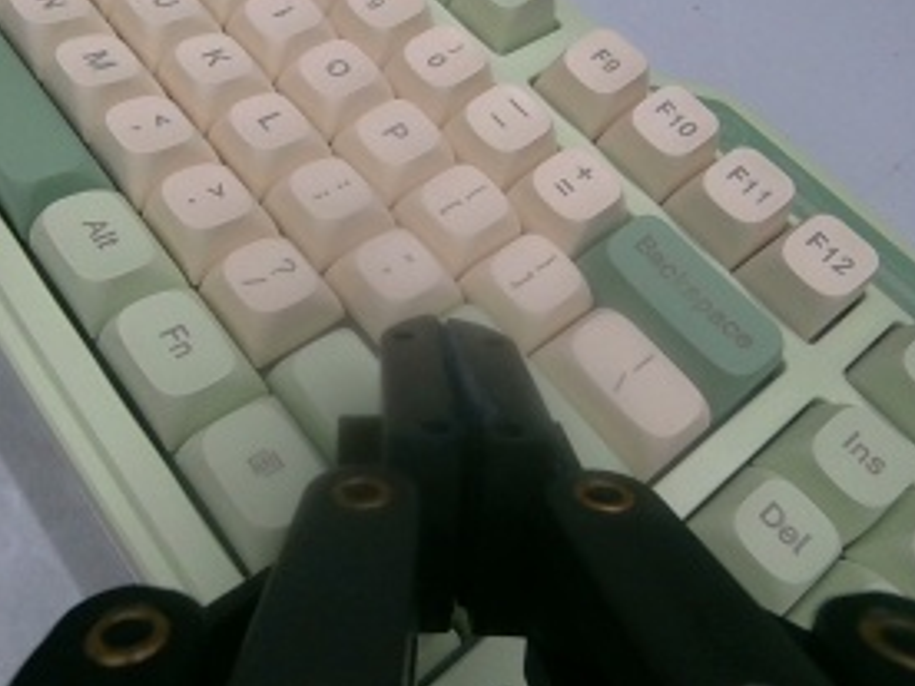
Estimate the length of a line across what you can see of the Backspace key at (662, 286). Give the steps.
Real size ≈ 3.5 cm
Opposite edges: (611, 232), (757, 387)
Size in pixels = √((757 − 611)² + (387 − 232)²) = 213 px
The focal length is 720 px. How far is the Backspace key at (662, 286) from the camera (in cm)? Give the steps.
Distance = focal length × real size ÷ size in pixels = 720 × 3.5 ÷ 213 = 11.8 cm
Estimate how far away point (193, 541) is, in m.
0.101
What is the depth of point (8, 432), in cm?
12.5
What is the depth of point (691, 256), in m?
0.125
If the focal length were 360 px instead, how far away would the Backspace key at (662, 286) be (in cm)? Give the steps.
Distance = focal length × real size ÷ size in pixels = 360 × 3.5 ÷ 213 = 5.9 cm
